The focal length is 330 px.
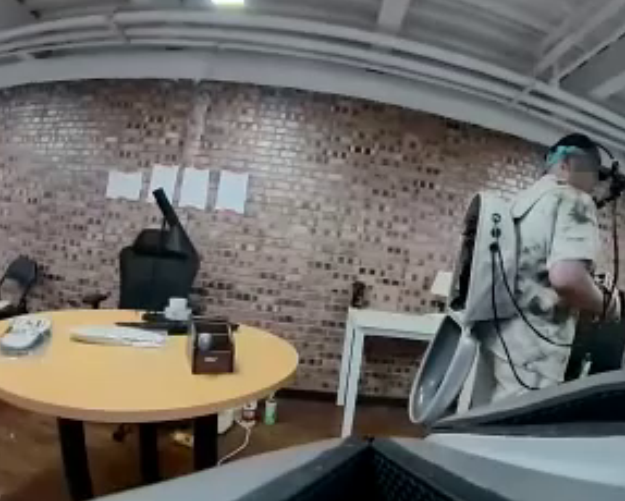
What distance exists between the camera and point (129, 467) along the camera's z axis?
1.328 metres

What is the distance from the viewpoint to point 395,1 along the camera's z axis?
1.753 m

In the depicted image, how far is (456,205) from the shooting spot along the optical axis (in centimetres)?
246.3

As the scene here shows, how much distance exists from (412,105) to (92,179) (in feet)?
8.788

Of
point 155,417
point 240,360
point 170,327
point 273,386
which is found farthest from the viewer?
point 170,327

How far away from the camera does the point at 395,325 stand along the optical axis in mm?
1922

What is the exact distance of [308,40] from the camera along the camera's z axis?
2.151 metres

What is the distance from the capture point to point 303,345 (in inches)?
95.65

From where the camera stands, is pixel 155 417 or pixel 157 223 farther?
pixel 157 223

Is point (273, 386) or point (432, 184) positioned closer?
point (273, 386)

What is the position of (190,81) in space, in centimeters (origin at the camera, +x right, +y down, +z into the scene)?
(-102.0, -138.2, 255.3)

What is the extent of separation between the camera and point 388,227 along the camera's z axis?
2.461 m

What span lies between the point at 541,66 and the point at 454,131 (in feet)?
2.839

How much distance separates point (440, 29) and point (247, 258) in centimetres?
234.5

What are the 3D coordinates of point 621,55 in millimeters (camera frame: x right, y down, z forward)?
(2121, -1482, 1559)

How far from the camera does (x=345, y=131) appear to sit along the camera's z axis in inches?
98.82

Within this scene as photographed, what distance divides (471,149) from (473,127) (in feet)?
0.676

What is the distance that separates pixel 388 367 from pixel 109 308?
89.66 inches

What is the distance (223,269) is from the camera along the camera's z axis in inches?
97.51

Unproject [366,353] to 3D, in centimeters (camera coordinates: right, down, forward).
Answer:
(40.7, 79.5, 240.5)

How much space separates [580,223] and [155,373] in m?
1.196

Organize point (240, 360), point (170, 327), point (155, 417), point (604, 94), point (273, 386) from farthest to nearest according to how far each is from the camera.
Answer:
point (604, 94) → point (170, 327) → point (240, 360) → point (273, 386) → point (155, 417)

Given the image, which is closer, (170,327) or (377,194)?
(170,327)
